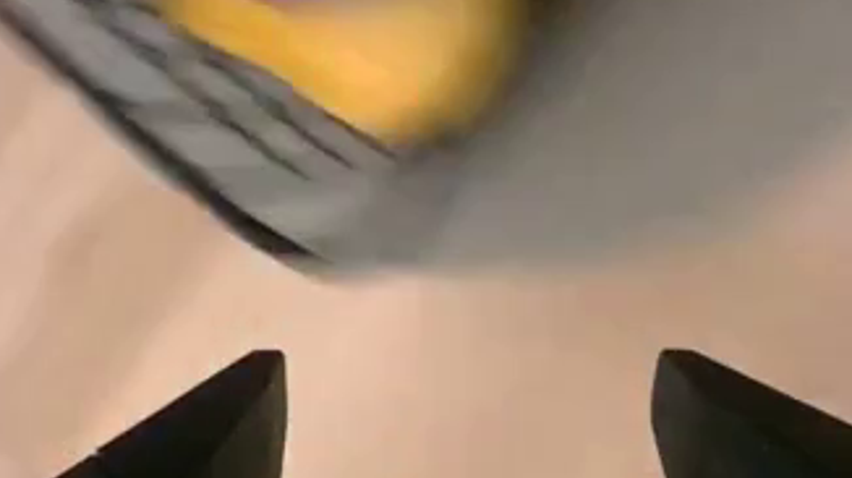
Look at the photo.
(1) Should the TCP slide left or right to align with the yellow fruit at x=385, y=43?
Solution: left
(2) Compute the distance along the gripper's forward axis from the finger tips to the yellow fruit at x=385, y=43. (Unit: centimeters)
Solution: 11
(3) wrist cam: the yellow fruit at x=385, y=43 above or below the jaws' center line, how far
(Unit: centimeters)
Solution: 3 up
